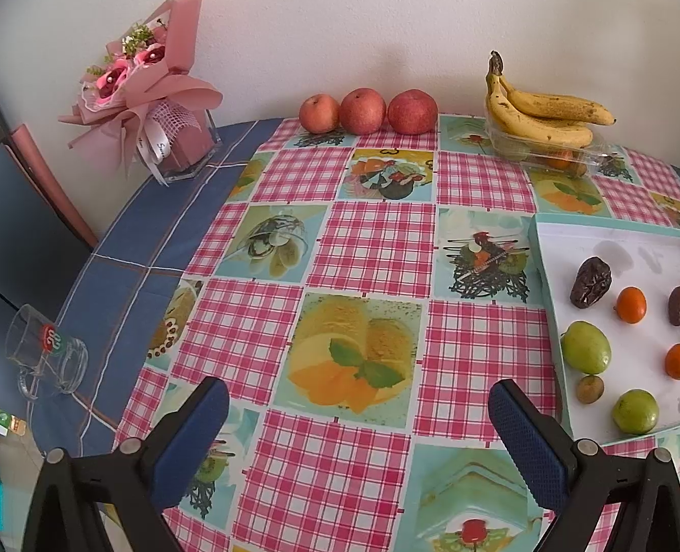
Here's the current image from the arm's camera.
The point at (x=235, y=487) lies at roughly 21.0 cm from the camera.
Between the point at (x=579, y=444) and the point at (x=346, y=487), the nearer to the camera turns out to be the point at (x=579, y=444).
The point at (x=533, y=469) sits 6.4 cm from the camera.
Going straight from the point at (x=346, y=487) to the point at (x=533, y=469) covers 18.2 cm.
